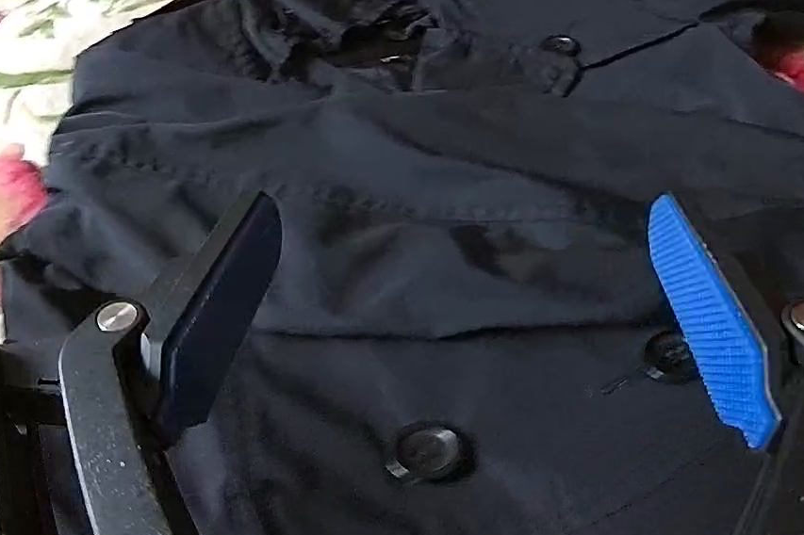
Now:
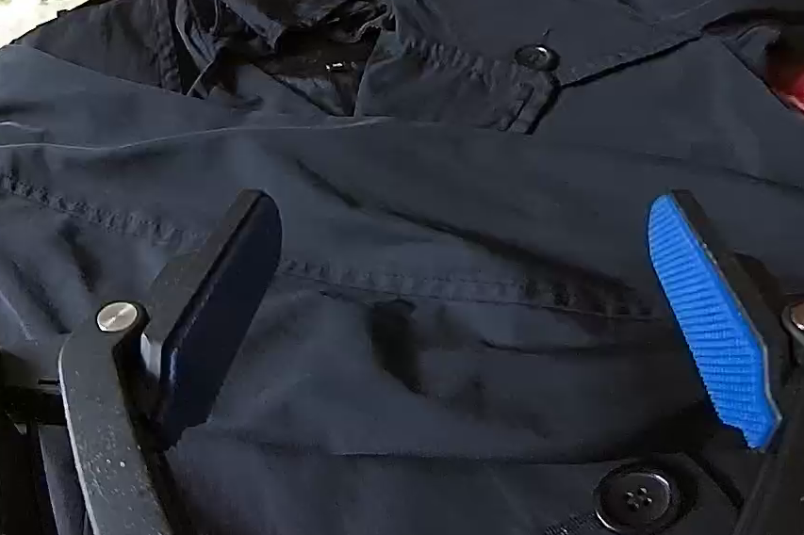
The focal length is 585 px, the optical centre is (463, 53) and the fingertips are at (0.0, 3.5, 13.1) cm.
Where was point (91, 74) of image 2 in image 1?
[178, 69]
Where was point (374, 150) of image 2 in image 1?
[447, 112]
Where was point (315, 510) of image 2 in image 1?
[421, 387]
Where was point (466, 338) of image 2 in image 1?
[531, 247]
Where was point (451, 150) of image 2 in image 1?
[506, 111]
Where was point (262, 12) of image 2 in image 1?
[324, 15]
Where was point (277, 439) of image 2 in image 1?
[389, 329]
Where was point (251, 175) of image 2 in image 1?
[342, 138]
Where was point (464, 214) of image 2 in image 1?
[523, 157]
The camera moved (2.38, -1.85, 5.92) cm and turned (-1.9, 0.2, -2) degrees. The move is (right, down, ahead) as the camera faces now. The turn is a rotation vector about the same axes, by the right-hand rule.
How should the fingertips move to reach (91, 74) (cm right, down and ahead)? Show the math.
Match in image 1: (178, 69)
Lens distortion: too large to triangulate
Depth by eye: about 26.1 cm
Right of the camera: about -19.5 cm
Down from the camera: about 1.1 cm
From the fingertips = (right, down, depth) - fingertips = (-19.5, 1.1, 26.1) - (0.0, 3.5, 13.1) = (-19.5, -2.4, 13.0) cm
Between the fingers? no
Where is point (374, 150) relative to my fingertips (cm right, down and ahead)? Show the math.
Match in image 1: (447, 112)
Lens distortion: small
With the camera's turn undone = (447, 112) rotated by (1.9, -0.2, 2) degrees = (443, 92)
Disparity in x = 443 - 374 = 69 px
Pixels from centre = 443 - 463 = -20 px
Depth = (focal length * move right - pixels from centre * move ahead) / disparity = (585 * 2.38 - (-20) * 5.92) / 69 = (1392.3 - (-118.4)) / 69 = 1510.7 / 69 = 21.9 cm
Right of the camera = (x - centre x) * depth / focal length = (374 - 463) * 21.9 / 585 = -3.3 cm
Down from the camera = (y - centre y) * depth / focal length = (150 - 53) * 21.9 / 585 = 3.6 cm
From the fingertips = (right, down, depth) - fingertips = (-3.3, 3.6, 21.9) - (0.0, 3.5, 13.1) = (-3.3, 0.1, 8.8) cm
Between the fingers? no
